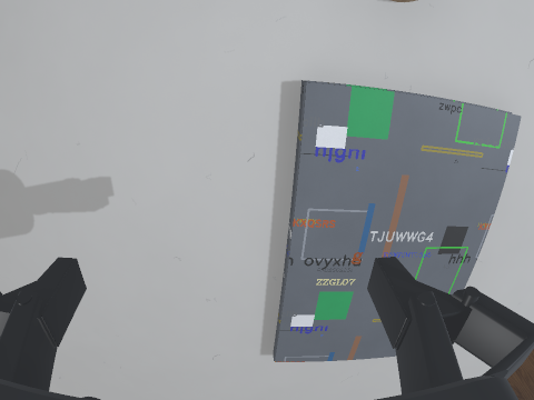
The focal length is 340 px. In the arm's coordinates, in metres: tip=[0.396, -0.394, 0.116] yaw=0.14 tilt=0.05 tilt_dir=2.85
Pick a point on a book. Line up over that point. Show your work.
Book: pixel (382, 206)
Spot straight below the gripper: (239, 154)
Gap right in the image: about 0.089 m
Gap up in the image: about -0.027 m
Image right, in the arm's axes = (cos(yaw), sin(yaw)) = (cos(0.14), sin(0.14)) = (0.990, 0.140)
Image up, in the arm's axes = (-sin(yaw), cos(yaw)) = (-0.140, 0.990)
Move = gap right * image right + gap up * image up = 0.089 * (0.990, 0.140) + (-0.027) * (-0.140, 0.990) = (0.092, -0.014) m
Target = tip + move = (0.396, -0.394) + (0.092, -0.014) = (0.488, -0.408) m
Distance to move = sqrt(0.092^2 + (-0.014)^2) = 0.093 m
Lined up before moving (within 0.02 m)? 0.093 >= 0.02, so no
